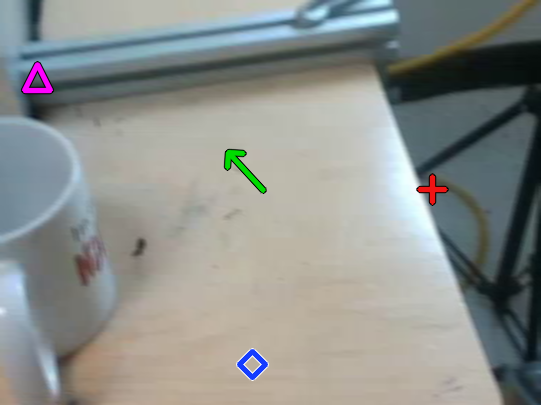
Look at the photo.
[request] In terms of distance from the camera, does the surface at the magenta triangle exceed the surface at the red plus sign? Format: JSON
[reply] {"estimate": false}
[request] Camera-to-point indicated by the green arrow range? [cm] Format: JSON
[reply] {"estimate_cm": 53.3}
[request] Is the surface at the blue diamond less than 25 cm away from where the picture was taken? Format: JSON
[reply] {"estimate": false}
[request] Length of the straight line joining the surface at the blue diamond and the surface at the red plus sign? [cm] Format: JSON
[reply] {"estimate_cm": 122.4}
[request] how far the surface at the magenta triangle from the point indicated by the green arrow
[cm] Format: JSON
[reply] {"estimate_cm": 12.9}
